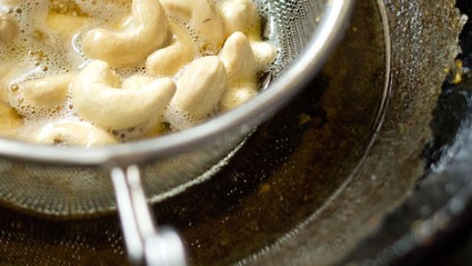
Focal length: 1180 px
How broad is the cashew nut seen at <117, 99>? -> 1.4 centimeters
How much distance separates the camera from the cashew nut seen at <117, 99>? -> 31.0 centimeters
